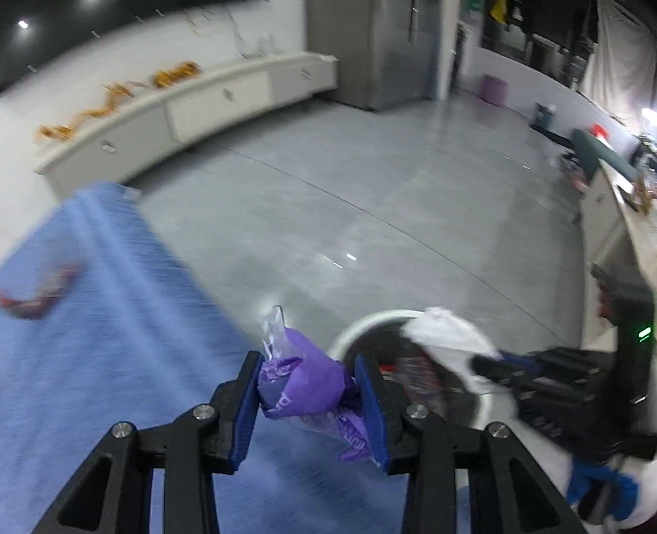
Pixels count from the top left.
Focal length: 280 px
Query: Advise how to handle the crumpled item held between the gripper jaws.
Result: Grip it lightly to avoid tearing.
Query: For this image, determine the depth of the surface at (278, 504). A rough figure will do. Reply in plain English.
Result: The photo places the surface at (278, 504) at a depth of 0.11 m.
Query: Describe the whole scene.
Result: A black gripper holds a crumpled purple wrapper over an open bin with a white rim, next to a large blue cloth-covered surface. Behind it is a shiny grey floor, with a long white cabinet along the wall and a tall metallic grey appliance. Another black robotic arm is visible on the right, near a pale desk and a dark green chair.
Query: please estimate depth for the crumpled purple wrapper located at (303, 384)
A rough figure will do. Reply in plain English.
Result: Along the camera's viewing axis, the crumpled purple wrapper located at (303, 384) is 0.09 m out.
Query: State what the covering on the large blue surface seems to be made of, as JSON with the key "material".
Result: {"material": "fabric"}
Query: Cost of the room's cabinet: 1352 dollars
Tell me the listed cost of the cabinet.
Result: The cabinet's listed cost is 1352 dollars.
